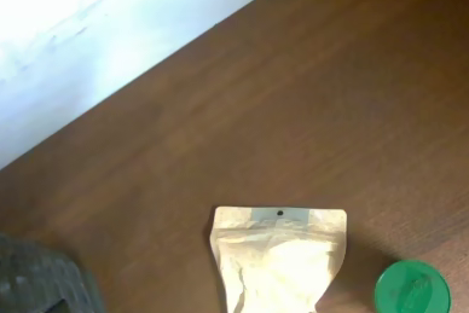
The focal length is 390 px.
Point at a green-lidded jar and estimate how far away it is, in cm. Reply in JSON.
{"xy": [412, 297], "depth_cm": 34.7}
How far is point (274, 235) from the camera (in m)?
0.442
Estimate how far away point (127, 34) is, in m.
0.505
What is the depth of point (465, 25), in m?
0.501
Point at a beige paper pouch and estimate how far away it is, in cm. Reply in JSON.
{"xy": [278, 244], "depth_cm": 43.1}
